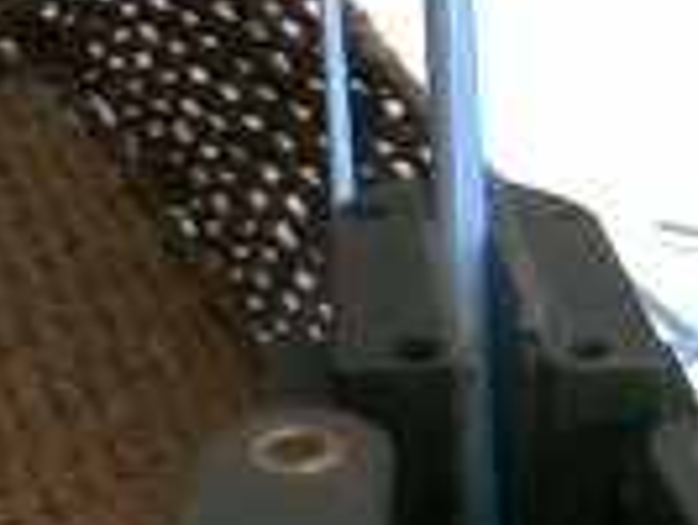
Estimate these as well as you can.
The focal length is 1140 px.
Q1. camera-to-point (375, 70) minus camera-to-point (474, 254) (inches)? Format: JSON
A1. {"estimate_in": 6.9}

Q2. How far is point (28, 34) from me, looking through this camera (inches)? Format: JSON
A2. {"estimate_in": 15.8}

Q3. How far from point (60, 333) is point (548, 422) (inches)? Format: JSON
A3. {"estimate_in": 10.6}

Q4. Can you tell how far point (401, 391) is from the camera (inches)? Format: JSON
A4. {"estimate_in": 3.4}

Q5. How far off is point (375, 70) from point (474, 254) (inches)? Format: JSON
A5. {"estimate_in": 7.1}

